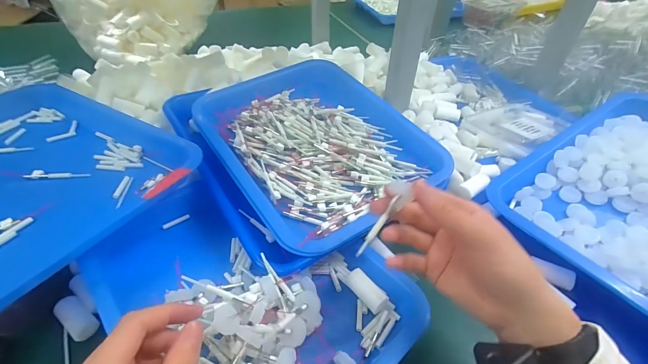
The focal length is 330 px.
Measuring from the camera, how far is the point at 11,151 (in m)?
0.386

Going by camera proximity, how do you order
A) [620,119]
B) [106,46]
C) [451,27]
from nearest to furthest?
[620,119]
[106,46]
[451,27]

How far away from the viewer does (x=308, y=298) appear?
0.851ft

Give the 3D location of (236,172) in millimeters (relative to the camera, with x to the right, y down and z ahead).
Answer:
(-98, -11, 367)

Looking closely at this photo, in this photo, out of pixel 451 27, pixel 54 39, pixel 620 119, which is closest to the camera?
pixel 620 119

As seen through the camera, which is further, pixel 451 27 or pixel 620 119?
pixel 451 27

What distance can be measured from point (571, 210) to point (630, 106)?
214 mm

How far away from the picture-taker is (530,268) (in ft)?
0.696

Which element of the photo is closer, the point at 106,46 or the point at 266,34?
the point at 106,46

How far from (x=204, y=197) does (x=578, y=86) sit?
2.311 feet

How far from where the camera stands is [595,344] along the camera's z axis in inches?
7.77

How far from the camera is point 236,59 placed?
0.589 metres

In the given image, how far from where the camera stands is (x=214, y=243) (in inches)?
15.31

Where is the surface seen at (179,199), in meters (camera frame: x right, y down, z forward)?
(-0.163, 0.019, 0.369)

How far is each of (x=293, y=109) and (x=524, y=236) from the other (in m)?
0.300

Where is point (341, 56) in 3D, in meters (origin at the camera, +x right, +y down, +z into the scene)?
(0.033, -0.243, 0.630)

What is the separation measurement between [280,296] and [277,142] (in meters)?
0.186

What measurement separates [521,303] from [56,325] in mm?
380

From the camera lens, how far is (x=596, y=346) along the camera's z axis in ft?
0.643

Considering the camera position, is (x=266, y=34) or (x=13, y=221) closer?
(x=13, y=221)

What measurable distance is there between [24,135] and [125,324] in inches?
14.88

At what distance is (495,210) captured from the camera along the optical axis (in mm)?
360

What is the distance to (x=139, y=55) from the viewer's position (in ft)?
2.115
